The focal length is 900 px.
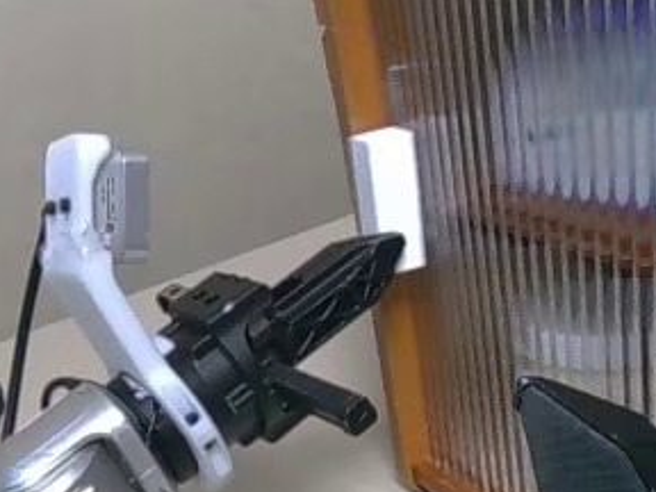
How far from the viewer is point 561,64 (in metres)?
0.27

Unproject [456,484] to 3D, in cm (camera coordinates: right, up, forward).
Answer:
(5.5, -10.2, 38.8)

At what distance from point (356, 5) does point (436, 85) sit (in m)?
0.04

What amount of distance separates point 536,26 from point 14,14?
649 millimetres

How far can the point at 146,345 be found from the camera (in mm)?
295

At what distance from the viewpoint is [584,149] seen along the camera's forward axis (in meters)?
0.27

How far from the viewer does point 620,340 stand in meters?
0.28

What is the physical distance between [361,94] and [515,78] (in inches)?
2.87

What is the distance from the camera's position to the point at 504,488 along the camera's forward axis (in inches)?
14.25

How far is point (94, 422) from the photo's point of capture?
0.916ft

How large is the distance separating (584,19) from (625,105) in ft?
0.08

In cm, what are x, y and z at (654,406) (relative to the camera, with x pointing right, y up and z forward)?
(9.5, -4.8, 27.7)

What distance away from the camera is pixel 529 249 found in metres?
0.31

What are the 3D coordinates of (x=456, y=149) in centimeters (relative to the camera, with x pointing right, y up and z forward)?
(4.3, 3.2, 32.3)

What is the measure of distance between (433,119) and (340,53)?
0.04m

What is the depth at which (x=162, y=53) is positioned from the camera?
0.87 metres

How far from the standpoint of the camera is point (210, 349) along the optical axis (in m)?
0.31

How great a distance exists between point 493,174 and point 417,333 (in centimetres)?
9.4
